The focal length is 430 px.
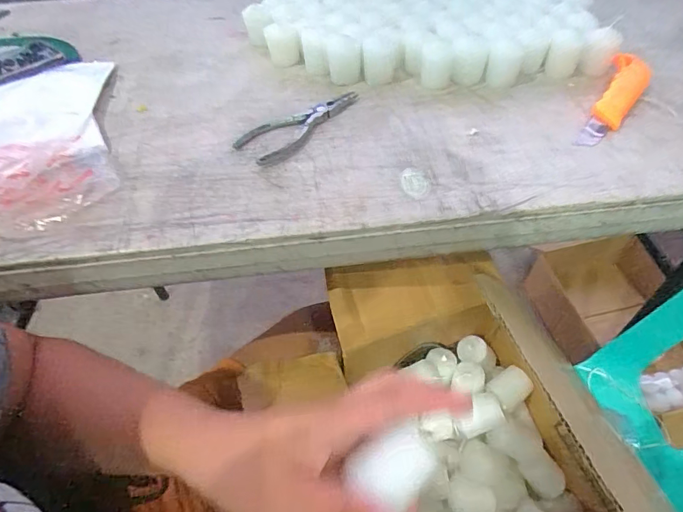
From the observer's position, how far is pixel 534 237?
1.273 ft

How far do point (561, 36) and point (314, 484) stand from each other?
54.5cm

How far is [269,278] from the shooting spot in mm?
1159

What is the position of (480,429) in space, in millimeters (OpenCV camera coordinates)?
(145, 179, 447)

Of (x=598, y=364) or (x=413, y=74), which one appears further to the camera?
(x=598, y=364)

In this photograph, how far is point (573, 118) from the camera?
0.445 meters

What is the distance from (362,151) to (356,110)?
0.230 ft

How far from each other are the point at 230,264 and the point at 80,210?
133 mm

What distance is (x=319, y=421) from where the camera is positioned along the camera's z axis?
226 millimetres

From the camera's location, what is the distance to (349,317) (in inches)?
16.55

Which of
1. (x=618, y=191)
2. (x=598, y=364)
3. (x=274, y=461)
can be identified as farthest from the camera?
(x=598, y=364)

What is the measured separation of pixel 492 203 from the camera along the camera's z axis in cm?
37.3

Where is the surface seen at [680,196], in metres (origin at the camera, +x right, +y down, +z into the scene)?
(0.300, -0.053, 0.368)

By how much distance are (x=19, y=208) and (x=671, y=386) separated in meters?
1.161

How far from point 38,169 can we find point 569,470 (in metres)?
0.590

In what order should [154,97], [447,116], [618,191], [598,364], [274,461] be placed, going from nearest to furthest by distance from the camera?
[274,461]
[618,191]
[447,116]
[154,97]
[598,364]

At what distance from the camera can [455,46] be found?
0.485 meters

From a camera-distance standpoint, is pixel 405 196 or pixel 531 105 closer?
pixel 405 196

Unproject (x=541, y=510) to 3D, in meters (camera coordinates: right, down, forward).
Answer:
(0.204, 0.259, 0.439)

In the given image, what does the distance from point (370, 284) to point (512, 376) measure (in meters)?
0.202

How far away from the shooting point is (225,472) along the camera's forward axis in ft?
0.752

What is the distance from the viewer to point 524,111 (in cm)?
45.2

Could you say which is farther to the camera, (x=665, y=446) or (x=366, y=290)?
(x=665, y=446)
